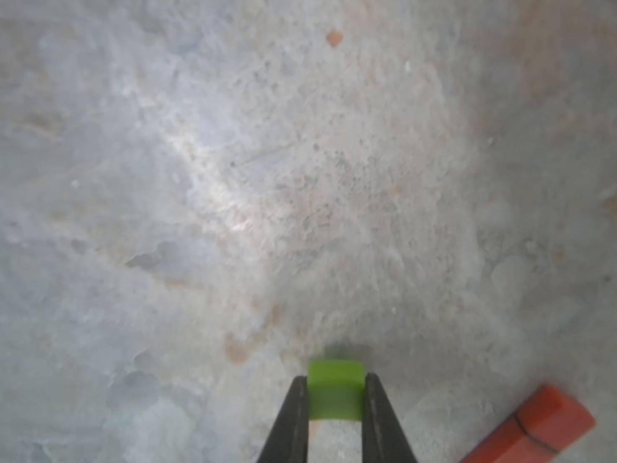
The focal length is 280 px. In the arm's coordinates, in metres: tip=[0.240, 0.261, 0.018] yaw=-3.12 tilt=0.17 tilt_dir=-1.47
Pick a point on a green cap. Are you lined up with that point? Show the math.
Green cap: pixel (335, 394)
Going straight down, the gripper lands at: (335, 387)
Offset right in the picture ≈ 0.000 m
Offset up in the picture ≈ 0.005 m, after correcting for the viewing angle (in raw pixels, the point is below the landing spot)
Picture right, in the arm's axes = (cos(yaw), sin(yaw)) = (cos(-3.12), sin(-3.12)) = (-1.000, -0.022)
Picture up, in the arm's axes = (-sin(yaw), cos(yaw)) = (0.022, -1.000)
Move = offset right × picture right + offset up × picture up = 0.000 × (-1.000, -0.022) + 0.005 × (0.022, -1.000) = (0.000, -0.005) m
Goal = tip + move = (0.240, 0.261) + (0.000, -0.005) = (0.240, 0.256) m
Length of the move = √(0.000² + (-0.005)²) = 0.005 m
Lined up (within 0.02 m)? 0.005 < 0.02, so yes
